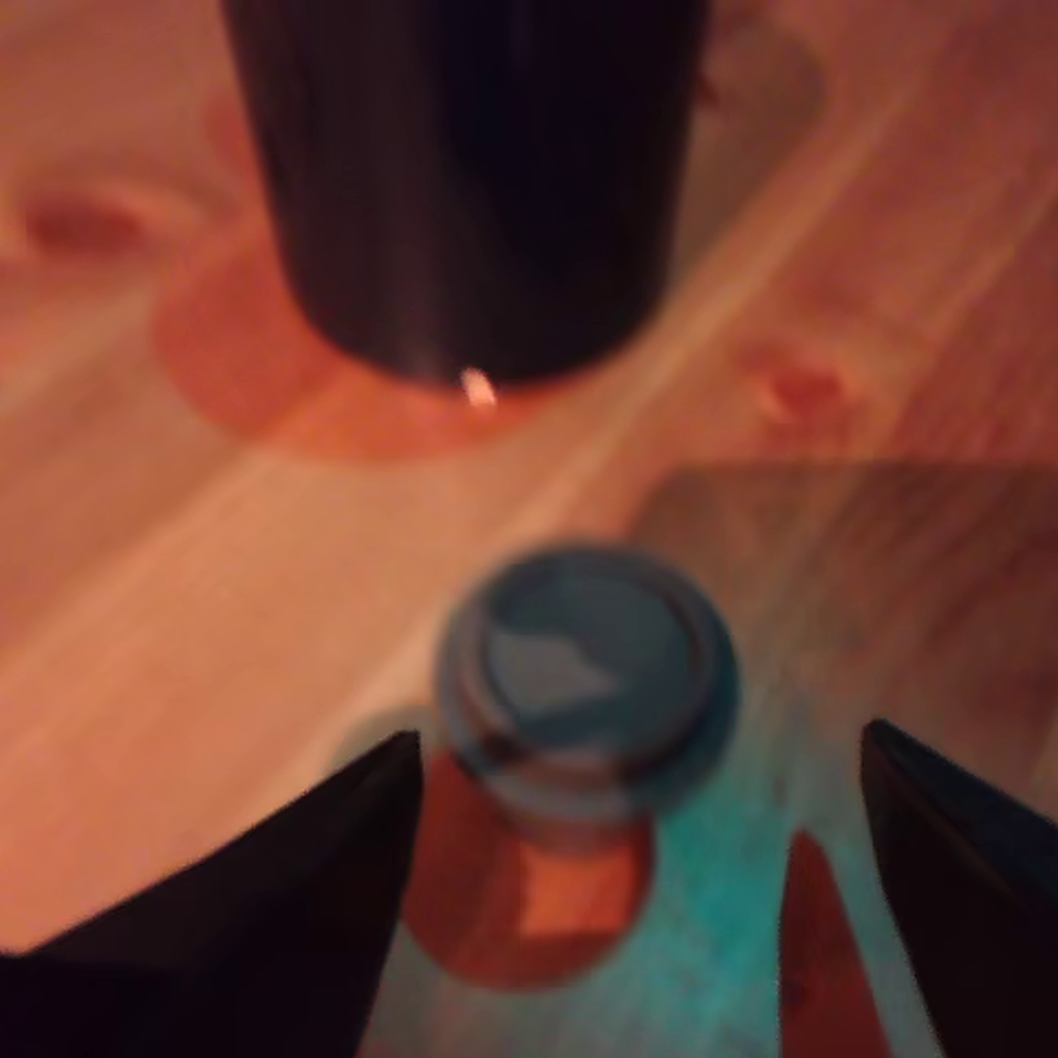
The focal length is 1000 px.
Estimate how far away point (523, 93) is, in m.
0.146
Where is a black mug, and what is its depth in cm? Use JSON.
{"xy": [474, 155], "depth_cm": 15.2}
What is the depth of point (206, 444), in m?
0.181
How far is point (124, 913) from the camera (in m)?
0.087
